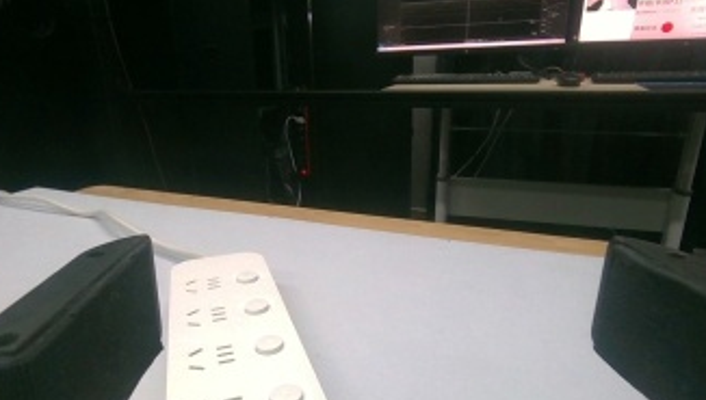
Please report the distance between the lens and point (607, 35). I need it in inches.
approximately 60.4 in
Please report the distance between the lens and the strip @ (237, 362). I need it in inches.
approximately 8.5 in
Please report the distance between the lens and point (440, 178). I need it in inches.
approximately 72.8 in
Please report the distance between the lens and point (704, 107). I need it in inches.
approximately 39.7 in
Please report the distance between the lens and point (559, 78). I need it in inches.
approximately 54.2 in
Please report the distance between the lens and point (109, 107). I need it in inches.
approximately 57.0 in
